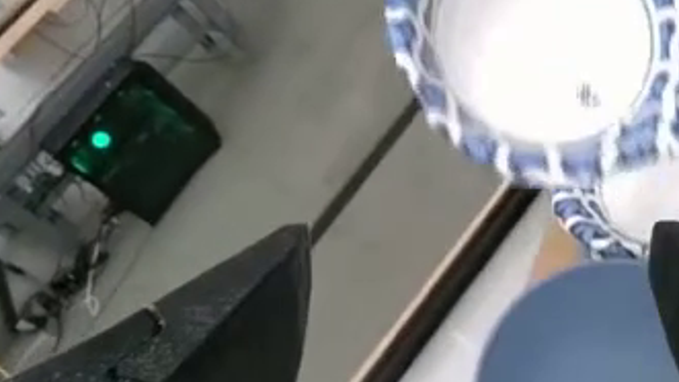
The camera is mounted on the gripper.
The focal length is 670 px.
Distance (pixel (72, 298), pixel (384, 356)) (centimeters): 287.7
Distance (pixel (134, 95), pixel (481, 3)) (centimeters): 291.0
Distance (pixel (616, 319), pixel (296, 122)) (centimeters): 266.2
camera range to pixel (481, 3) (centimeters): 36.1
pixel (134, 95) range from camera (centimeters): 307.8
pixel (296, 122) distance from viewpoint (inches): 118.2
